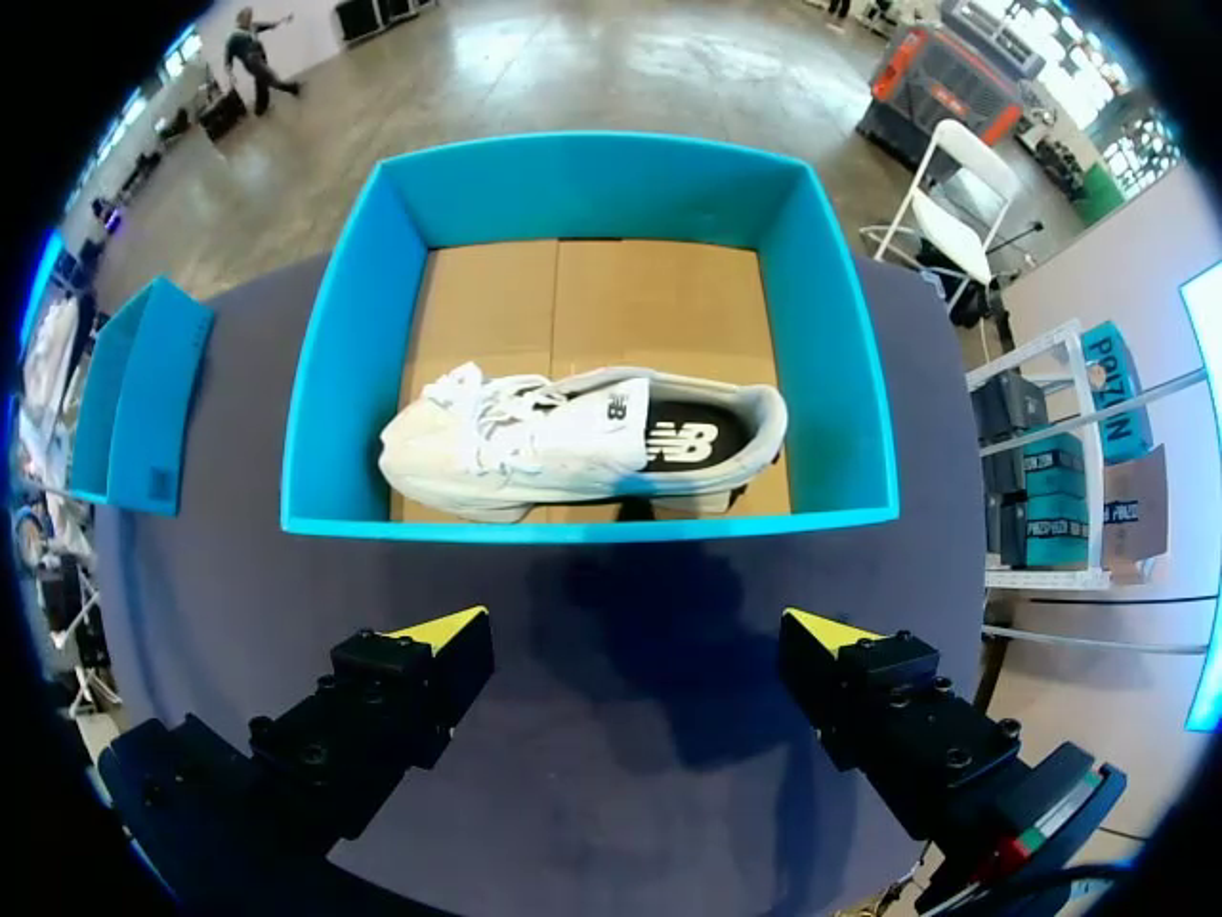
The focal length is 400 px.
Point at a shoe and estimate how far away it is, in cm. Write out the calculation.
Location: (571, 436)
Edges: (581, 503), (584, 374)
Size in the image = √((584 − 581)² + (503 − 374)²) = 129 px
Actual size ≈ 7.8 cm
Depth = focal length × actual size ÷ size in the image = 400 × 7.8 ÷ 129 = 24.2 cm
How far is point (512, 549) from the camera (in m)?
0.314
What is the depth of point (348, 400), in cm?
23.6
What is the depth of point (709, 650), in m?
0.319
